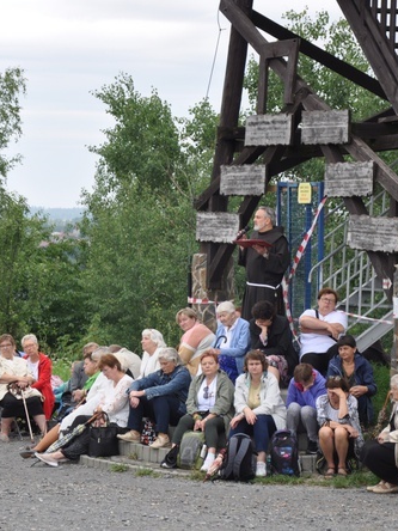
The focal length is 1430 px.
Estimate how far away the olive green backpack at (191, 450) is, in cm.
1464.1
